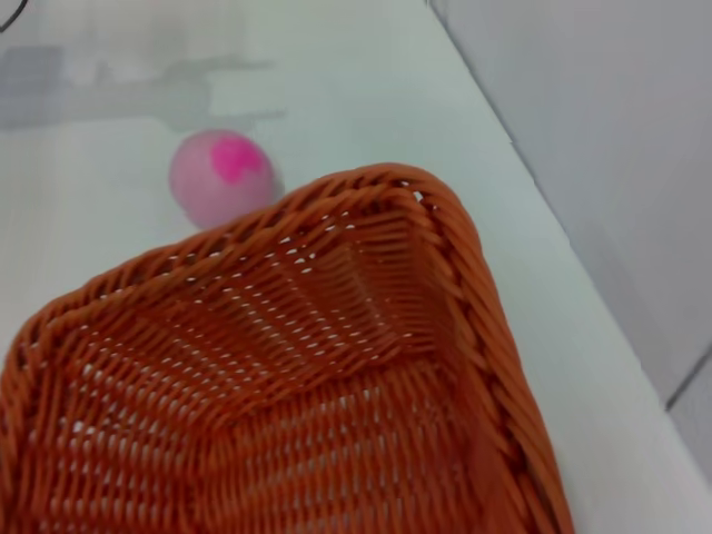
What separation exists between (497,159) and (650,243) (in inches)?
6.59

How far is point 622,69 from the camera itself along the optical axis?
14.18 inches

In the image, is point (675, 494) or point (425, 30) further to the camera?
point (425, 30)

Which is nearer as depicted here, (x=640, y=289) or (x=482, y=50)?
(x=640, y=289)

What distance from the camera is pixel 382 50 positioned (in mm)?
594

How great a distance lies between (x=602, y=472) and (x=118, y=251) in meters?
0.321

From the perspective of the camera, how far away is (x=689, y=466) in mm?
357

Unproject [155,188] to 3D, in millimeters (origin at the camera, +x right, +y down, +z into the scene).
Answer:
(-148, -57, 480)

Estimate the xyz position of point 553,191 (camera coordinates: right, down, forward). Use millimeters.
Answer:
(129, -52, 461)

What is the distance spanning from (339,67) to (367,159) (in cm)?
11.6

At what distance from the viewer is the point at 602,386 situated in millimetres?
389

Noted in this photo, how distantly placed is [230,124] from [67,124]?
123 mm

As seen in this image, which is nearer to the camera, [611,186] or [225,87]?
[611,186]

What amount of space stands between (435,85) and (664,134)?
0.260 m

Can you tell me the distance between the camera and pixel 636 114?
35.5 centimetres

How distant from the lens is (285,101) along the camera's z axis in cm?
54.4

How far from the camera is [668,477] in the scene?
1.163 feet

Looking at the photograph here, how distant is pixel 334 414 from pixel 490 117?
284 mm

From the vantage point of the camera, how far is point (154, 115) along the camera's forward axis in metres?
0.528

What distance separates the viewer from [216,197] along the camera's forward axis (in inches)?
16.37

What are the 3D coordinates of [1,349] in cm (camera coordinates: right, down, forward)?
(-20.9, 4.7, 39.4)
